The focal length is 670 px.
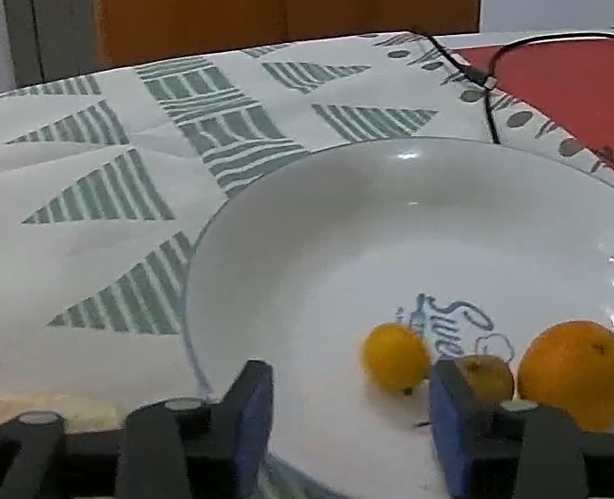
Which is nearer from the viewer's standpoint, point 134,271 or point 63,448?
point 63,448

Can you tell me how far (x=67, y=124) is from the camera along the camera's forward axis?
1.301ft

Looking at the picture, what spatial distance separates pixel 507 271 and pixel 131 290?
167 millimetres

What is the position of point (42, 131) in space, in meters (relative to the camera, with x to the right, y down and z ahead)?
(-0.167, -0.072, 0.391)

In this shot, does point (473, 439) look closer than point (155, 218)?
Yes

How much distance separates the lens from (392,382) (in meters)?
0.230

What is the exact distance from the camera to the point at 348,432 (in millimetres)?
224

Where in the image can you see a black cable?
(477,74)

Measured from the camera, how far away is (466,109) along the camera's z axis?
1.383 feet

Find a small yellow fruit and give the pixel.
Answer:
(394, 356)

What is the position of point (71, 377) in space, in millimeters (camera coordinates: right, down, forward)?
(-91, 49, 242)

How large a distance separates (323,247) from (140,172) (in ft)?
0.413

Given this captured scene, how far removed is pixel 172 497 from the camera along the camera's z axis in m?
0.077

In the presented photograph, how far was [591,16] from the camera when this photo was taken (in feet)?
3.223

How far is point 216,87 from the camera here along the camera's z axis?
0.447 metres

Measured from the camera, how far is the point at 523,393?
0.217 m

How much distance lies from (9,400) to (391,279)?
0.542 ft

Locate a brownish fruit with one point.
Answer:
(486,378)

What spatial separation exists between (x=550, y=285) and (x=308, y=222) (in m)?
0.111

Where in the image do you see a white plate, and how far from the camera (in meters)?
(540, 203), 0.300 meters

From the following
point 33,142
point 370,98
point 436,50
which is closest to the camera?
point 33,142
